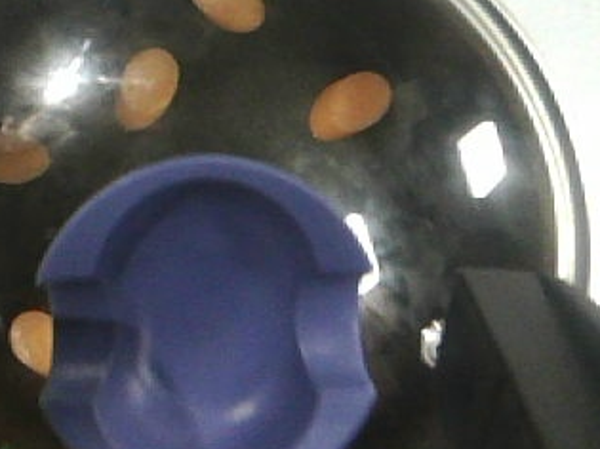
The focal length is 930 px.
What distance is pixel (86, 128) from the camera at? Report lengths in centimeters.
approximately 28 cm
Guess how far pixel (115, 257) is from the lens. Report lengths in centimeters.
approximately 16 cm
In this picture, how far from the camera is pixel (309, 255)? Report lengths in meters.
approximately 0.16 m
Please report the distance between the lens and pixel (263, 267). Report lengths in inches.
approximately 7 in
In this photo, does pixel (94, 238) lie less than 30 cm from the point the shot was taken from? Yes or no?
yes
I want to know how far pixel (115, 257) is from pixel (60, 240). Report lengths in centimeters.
approximately 1 cm
